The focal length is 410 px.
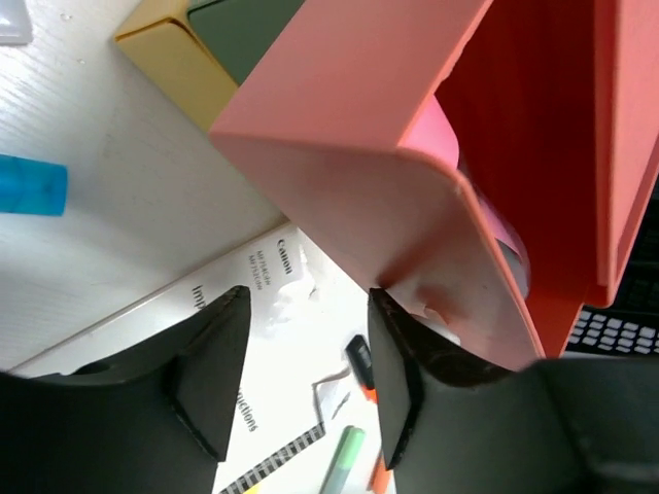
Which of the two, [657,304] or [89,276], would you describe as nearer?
[89,276]

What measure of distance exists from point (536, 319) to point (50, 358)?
26.0cm

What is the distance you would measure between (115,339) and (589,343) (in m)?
0.646

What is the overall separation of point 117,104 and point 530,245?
9.36 inches

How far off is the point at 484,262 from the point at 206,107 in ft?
0.604

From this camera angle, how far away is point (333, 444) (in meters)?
0.454

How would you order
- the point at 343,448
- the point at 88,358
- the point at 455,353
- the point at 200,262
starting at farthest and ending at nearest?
the point at 343,448
the point at 200,262
the point at 88,358
the point at 455,353

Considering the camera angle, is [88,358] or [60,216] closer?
[60,216]

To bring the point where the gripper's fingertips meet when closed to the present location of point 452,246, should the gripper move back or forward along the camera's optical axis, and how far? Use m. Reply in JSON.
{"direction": "back", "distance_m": 0.059}

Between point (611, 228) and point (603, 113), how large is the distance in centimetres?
5.9

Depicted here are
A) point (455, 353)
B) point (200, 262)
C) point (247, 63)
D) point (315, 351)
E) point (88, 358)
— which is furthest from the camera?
point (315, 351)

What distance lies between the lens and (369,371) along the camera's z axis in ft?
1.477

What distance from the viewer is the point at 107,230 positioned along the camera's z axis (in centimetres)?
22.9

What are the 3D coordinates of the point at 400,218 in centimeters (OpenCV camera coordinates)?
(1.8, -0.7, 9.1)

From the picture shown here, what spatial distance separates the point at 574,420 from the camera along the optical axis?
3.2 centimetres

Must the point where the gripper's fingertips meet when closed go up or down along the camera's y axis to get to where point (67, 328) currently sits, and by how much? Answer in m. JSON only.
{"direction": "down", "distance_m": 0.027}

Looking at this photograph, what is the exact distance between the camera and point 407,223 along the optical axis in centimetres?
9.2

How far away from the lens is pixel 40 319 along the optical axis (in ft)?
0.701

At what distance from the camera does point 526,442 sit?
0.039 metres

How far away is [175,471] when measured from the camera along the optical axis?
3.11 inches

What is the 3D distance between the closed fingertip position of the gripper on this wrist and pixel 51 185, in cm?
14.0

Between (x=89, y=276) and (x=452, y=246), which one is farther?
(x=89, y=276)

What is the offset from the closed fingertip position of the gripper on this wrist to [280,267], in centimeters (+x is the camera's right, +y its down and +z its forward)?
(-2.8, -0.4, 17.7)

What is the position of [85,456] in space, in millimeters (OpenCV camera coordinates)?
(-32, 28, 54)

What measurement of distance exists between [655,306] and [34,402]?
757 millimetres

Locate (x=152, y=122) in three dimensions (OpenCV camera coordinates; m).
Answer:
(-0.099, -0.075, 0.235)

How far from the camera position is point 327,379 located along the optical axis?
349 mm
